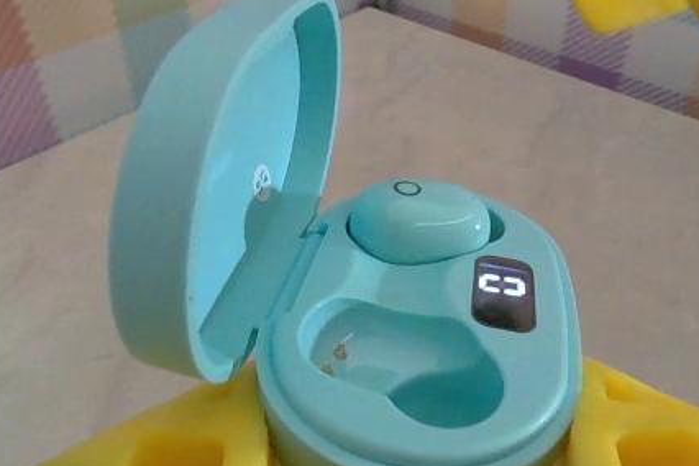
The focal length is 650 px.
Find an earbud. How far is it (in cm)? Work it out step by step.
Position in the image: (409, 222)
Endpoints: (350, 221), (489, 221)
Apparent span = 489 - 350 = 139 px
True span ≈ 2.1 cm
Depth = focal length × true span / apparent span = 650 × 2.1 / 139 = 9.8 cm
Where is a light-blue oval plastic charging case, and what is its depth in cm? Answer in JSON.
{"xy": [409, 314], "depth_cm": 8.2}
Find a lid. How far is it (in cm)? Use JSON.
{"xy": [251, 150], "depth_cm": 9.4}
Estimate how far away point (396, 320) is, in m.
0.08
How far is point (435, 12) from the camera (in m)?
0.97
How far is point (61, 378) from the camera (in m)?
0.41
